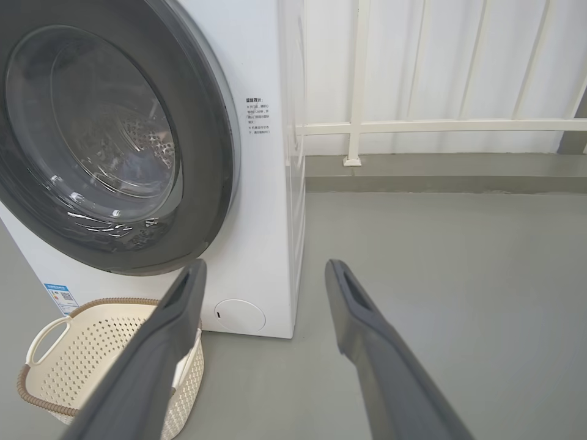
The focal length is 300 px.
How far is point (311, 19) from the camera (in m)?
0.956
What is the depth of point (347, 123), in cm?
109.9
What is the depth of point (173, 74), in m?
0.334
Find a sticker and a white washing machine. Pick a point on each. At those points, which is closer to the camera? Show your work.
Sticker: at (257, 109), depth ≈ 36.8 cm
White washing machine: at (105, 162), depth ≈ 53.7 cm
Depths: 36.8 < 53.7
Closer: sticker
